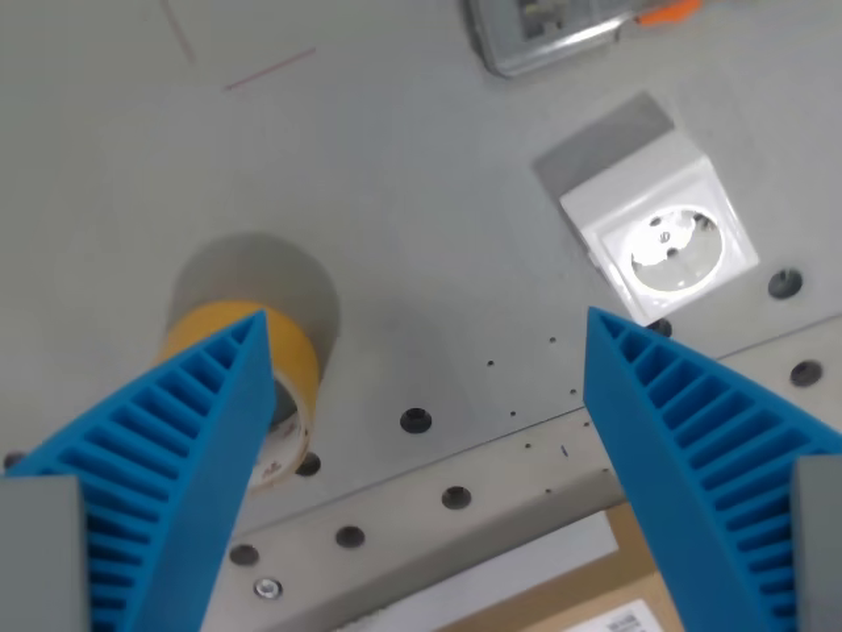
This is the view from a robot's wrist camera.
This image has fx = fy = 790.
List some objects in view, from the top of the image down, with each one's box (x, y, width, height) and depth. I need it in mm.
1. white power socket: [560, 130, 199, 195]; 367 mm
2. yellow tape roll: [158, 302, 162, 186]; 392 mm
3. cardboard box: [443, 504, 240, 128]; 435 mm

